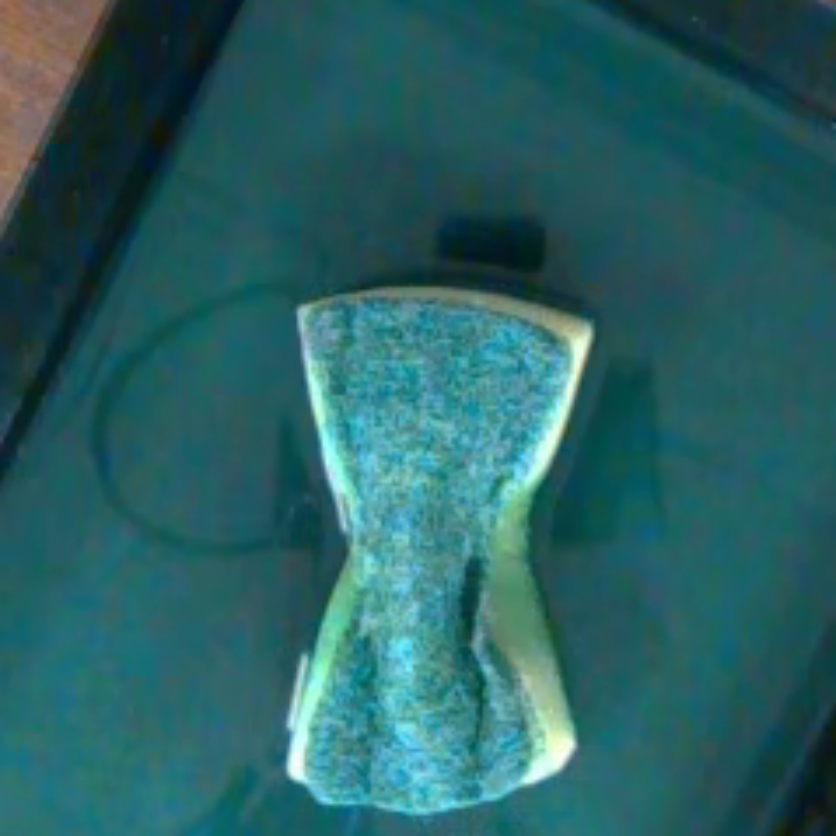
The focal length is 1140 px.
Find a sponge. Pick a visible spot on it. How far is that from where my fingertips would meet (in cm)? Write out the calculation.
Where the fingertips would meet: at (516, 758), depth ≈ 9.5 cm
Sponge: at (442, 369), depth ≈ 20.0 cm
Ahead = object depth − fingertip depth = 20.0 − 9.5 = 10.5 cm
Right of the fingertips ≈ -1.4 cm
Down from the fingertips ≈ -3.1 cm
Distance = √(ahead² + right² + down²) = √(10.5² + (-1.4)² + (-3.1)²) = 11.0 cm
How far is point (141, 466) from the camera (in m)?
0.227
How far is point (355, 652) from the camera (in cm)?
20.8
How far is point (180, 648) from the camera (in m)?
0.230
